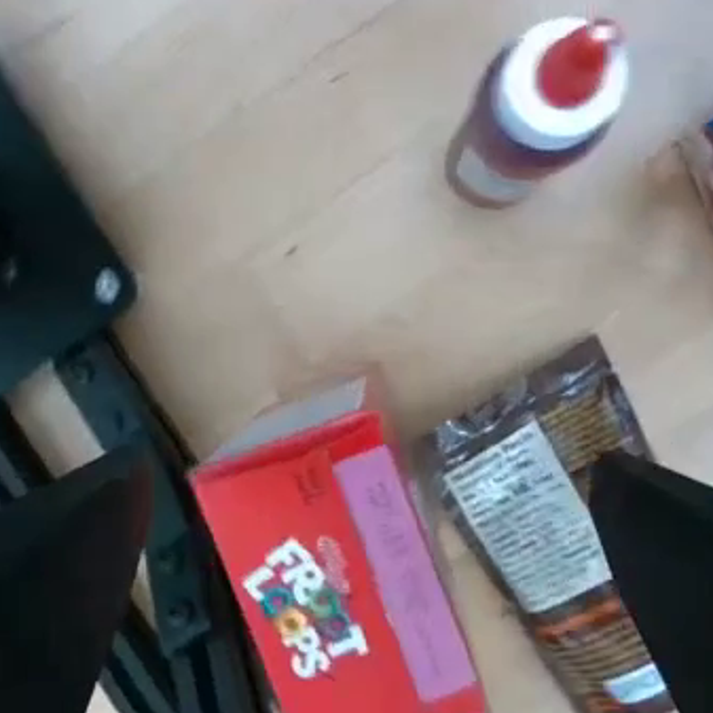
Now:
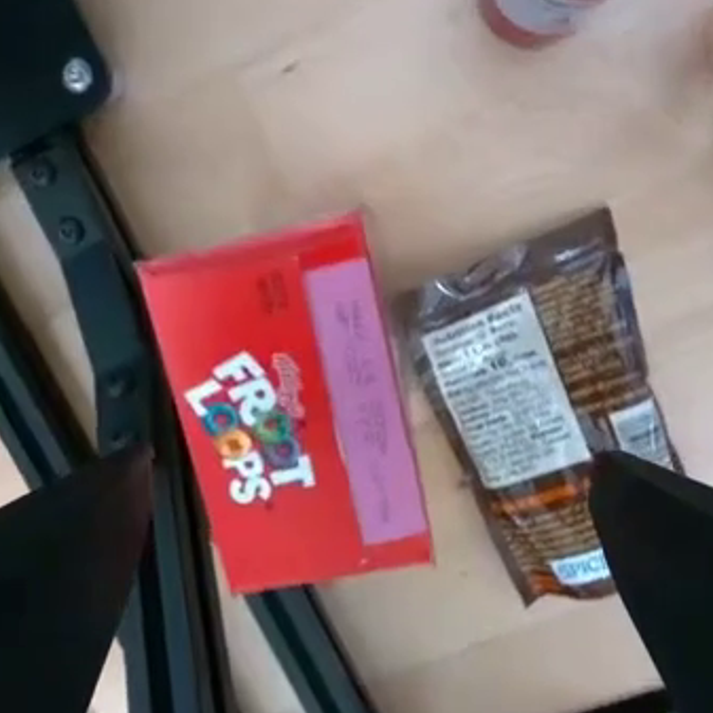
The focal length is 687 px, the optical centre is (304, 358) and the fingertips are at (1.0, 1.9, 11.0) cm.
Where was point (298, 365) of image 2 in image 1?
[340, 545]
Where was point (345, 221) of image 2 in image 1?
[364, 412]
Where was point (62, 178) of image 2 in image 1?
[99, 374]
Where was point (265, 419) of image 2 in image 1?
[316, 597]
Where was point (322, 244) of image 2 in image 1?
[347, 437]
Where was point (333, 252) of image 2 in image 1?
[357, 443]
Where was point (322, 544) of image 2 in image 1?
[382, 708]
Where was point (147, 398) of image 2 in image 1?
[197, 574]
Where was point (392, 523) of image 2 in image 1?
[444, 677]
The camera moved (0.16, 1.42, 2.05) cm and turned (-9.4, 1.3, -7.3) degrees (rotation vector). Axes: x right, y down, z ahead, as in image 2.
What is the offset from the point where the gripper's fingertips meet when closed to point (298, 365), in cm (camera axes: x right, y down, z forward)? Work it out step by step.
In image 1: (340, 545)
Lens distortion: small
With the camera's turn undone = (340, 545) rotated by (9.4, -1.3, 7.3) degrees = (307, 430)
Disparity in y = 430 - 365 = 65 px
Pixels from centre = 430 - 358 = 72 px
Depth = (focal length * move down - pixels from centre * move ahead) / disparity = (687 * 1.42 - 72 * 2.05) / 65 = (975.54 - 147.6) / 65 = 827.94 / 65 = 12.7 cm
Right of the camera = (x - centre x) * depth / focal length = (298 - 304) * 12.7 / 687 = -0.1 cm
Down from the camera = (y - centre y) * depth / focal length = (365 - 358) * 12.7 / 687 = 0.1 cm
From the fingertips = (right, down, depth) - fingertips = (-0.1, 0.1, 12.7) - (1.0, 1.9, 11.0) = (-1.1, -1.8, 1.7) cm
If I closed now, would that point be between the fingertips? no
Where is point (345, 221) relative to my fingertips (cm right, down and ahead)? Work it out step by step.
In image 1: (364, 412)
Lens distortion: small
With the camera's turn undone = (364, 412) rotated by (9.4, -1.3, 7.3) degrees = (348, 306)
Disparity in y = 306 - 221 = 85 px
Pixels from centre = 306 - 358 = -52 px
Depth = (focal length * move down - pixels from centre * move ahead) / disparity = (687 * 1.42 - (-52) * 2.05) / 85 = (975.54 - (-106.6)) / 85 = 1082.14 / 85 = 12.7 cm
Right of the camera = (x - centre x) * depth / focal length = (345 - 304) * 12.7 / 687 = 0.8 cm
Down from the camera = (y - centre y) * depth / focal length = (221 - 358) * 12.7 / 687 = -2.5 cm
From the fingertips = (right, down, depth) - fingertips = (0.8, -2.5, 12.7) - (1.0, 1.9, 11.0) = (-0.2, -4.4, 1.7) cm
If I closed now, would that point be between the fingertips? no
